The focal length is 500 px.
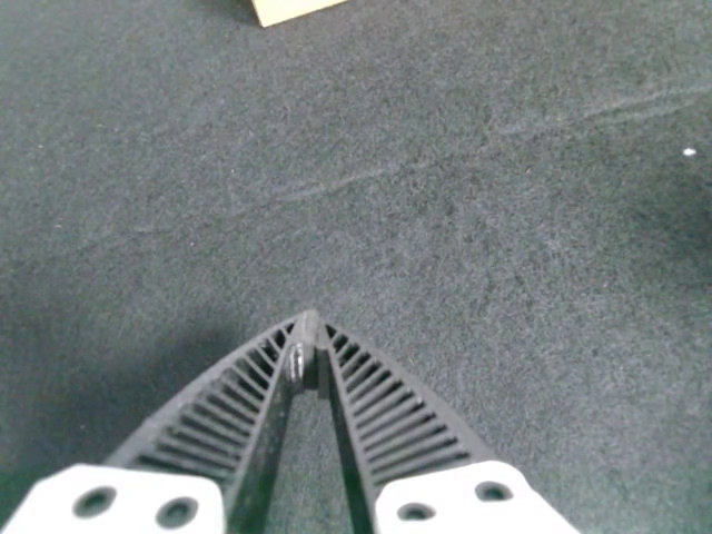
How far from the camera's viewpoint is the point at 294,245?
0.184 meters

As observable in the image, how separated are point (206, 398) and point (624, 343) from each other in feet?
0.443

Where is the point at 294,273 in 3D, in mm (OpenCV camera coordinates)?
(-19, 5, 180)

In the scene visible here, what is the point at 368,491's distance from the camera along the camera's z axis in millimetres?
77

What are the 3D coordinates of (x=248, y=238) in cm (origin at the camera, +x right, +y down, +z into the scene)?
(-3.6, -0.8, 18.6)

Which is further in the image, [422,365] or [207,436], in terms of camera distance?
[422,365]

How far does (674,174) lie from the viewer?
18.5 cm

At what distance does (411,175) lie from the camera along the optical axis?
192mm

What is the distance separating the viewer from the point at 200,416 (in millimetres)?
91

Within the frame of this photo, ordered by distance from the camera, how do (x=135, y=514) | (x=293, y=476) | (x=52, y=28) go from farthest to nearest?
(x=52, y=28), (x=293, y=476), (x=135, y=514)

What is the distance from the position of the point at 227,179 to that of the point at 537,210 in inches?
4.59

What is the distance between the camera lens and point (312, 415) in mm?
162

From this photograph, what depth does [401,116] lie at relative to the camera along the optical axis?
0.201 m

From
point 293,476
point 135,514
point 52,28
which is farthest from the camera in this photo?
point 52,28

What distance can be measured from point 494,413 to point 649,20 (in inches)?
6.95

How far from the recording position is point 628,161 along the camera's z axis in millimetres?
188

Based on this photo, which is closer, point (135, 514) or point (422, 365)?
point (135, 514)

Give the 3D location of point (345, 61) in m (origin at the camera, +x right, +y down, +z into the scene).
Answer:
(0.000, -0.083, 0.213)

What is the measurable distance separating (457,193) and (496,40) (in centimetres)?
7.4

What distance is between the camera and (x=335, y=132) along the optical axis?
20.0 cm

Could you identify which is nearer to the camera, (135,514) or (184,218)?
(135,514)

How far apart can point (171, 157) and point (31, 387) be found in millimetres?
96

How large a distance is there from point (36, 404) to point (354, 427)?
0.434 feet
